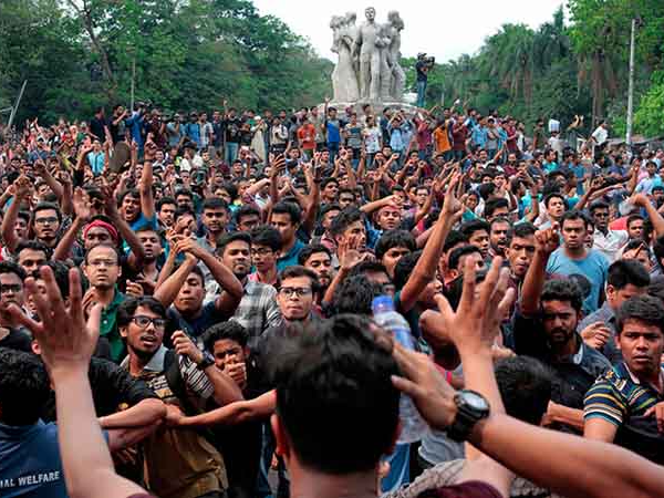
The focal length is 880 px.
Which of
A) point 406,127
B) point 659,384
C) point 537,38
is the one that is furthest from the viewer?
point 537,38

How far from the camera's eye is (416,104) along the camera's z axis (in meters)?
27.8

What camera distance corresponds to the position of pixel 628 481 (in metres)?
1.71

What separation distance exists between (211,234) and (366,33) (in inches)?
725

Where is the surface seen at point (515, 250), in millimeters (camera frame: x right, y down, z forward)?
(1330, 12, 6385)

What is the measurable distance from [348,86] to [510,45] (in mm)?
40945

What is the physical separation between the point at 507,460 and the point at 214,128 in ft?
70.3

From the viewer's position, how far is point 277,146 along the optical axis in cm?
2234

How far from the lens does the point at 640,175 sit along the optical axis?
16355 millimetres

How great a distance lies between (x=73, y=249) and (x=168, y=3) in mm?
42406

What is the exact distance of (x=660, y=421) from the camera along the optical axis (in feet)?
10.2

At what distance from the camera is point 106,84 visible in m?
44.0

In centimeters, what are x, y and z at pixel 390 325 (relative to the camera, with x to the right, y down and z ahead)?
(14, 18, 206)

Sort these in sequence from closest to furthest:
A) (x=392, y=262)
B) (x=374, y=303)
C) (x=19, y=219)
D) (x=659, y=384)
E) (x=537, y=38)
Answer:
(x=374, y=303) → (x=659, y=384) → (x=392, y=262) → (x=19, y=219) → (x=537, y=38)

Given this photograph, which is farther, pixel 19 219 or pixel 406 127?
pixel 406 127

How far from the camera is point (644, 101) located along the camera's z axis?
42.2m

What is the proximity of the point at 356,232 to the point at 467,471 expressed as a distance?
492cm

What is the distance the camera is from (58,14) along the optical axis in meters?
43.8

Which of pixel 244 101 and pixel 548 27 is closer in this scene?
pixel 244 101

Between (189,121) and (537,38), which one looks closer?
(189,121)

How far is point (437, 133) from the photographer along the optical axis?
21597mm

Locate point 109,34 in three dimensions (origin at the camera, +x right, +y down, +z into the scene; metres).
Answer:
(-11.44, -10.98, 44.83)

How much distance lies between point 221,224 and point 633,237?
3781 millimetres
